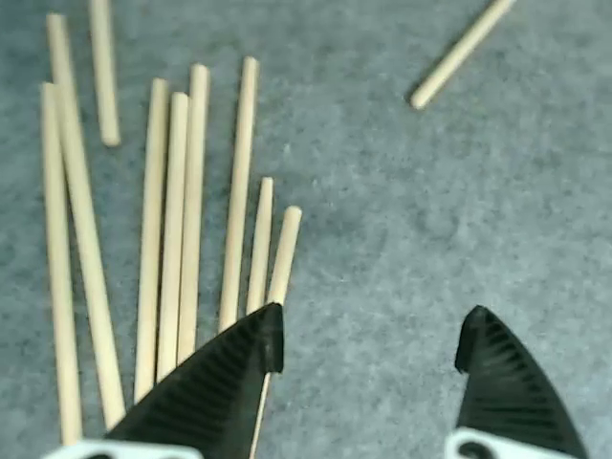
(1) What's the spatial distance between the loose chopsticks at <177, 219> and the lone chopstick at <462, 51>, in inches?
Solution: 5.2
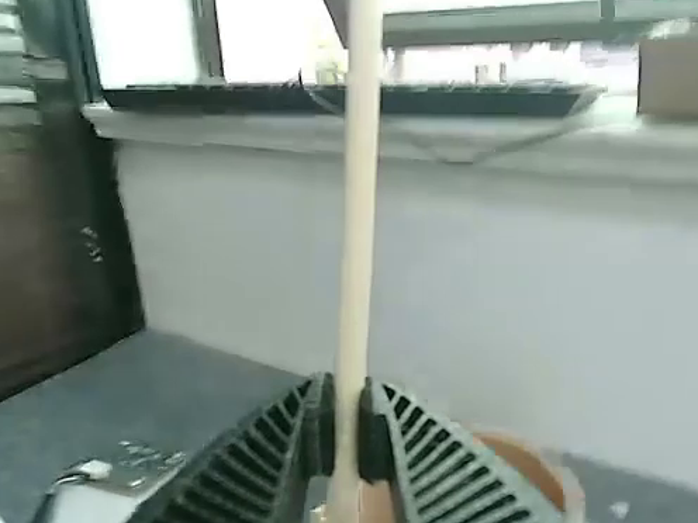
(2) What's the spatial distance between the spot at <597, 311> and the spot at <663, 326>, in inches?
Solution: 1.7
